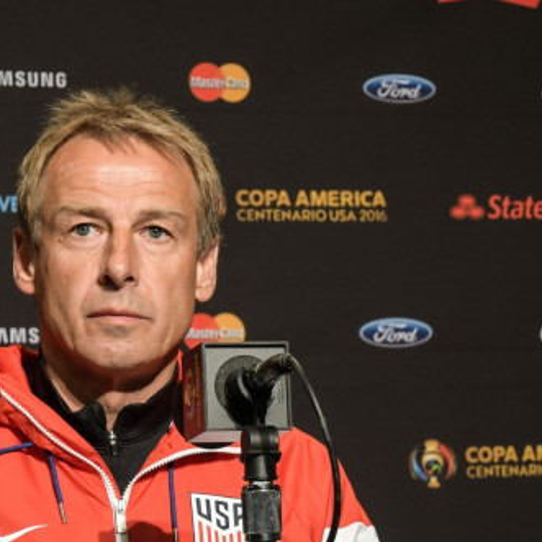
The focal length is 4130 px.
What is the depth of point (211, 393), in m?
3.13
